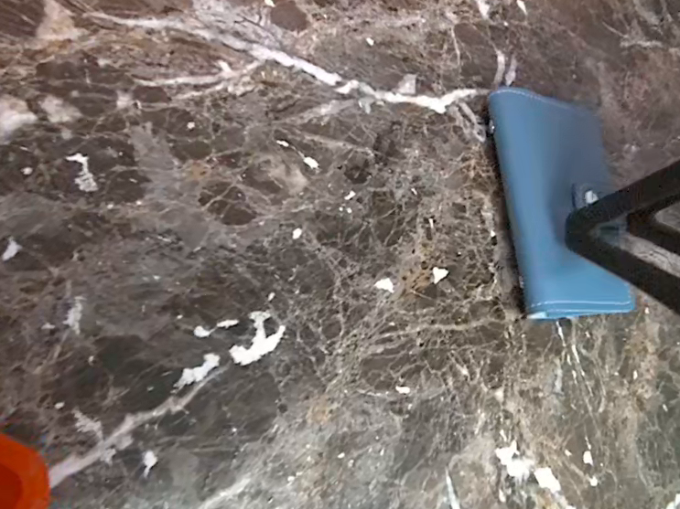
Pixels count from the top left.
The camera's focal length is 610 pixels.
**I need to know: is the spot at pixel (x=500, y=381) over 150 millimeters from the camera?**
Yes

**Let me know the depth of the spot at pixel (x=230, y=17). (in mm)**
I'd estimate 252 millimeters.

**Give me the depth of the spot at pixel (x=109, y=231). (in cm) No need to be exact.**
About 21 centimeters from the camera.

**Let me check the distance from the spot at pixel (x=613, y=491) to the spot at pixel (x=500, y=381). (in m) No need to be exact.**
Straight line: 0.08 meters.

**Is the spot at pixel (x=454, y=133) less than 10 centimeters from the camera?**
No

